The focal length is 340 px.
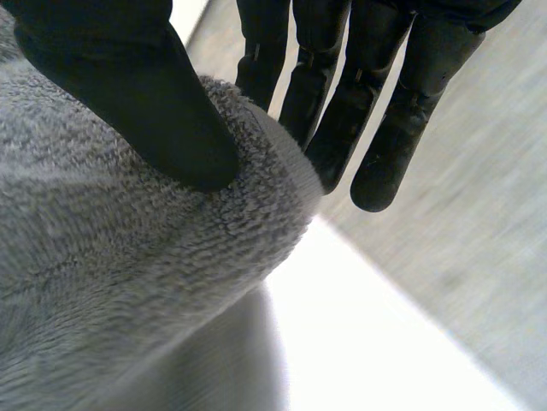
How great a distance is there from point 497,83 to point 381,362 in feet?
1.369

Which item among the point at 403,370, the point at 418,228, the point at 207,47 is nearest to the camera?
the point at 403,370

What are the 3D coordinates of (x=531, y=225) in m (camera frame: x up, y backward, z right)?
(-0.031, -0.446, 0.349)

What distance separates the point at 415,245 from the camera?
0.522 meters

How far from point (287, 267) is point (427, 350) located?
25.5 centimetres

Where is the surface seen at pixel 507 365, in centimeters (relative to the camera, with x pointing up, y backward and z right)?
(-21.8, -44.9, 31.8)

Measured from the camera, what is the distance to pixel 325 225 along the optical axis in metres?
0.608

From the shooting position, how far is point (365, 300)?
50.3cm

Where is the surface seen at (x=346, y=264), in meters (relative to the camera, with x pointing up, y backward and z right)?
(-0.105, -0.576, 0.130)

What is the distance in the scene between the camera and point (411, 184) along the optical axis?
53.3 cm

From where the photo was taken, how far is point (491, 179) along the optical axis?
0.474m

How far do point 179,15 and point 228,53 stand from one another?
155 millimetres

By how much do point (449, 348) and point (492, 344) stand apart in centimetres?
5.5

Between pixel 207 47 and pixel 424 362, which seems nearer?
pixel 424 362

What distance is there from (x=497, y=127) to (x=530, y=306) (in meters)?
0.249

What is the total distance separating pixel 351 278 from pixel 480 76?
1.175 feet

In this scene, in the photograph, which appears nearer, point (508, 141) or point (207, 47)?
point (508, 141)

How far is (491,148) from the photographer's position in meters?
0.477

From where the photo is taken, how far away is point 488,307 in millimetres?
465

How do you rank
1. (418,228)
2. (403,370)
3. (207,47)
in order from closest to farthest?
(403,370) < (418,228) < (207,47)

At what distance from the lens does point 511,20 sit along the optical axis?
47.5 cm

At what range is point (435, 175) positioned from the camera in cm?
51.4
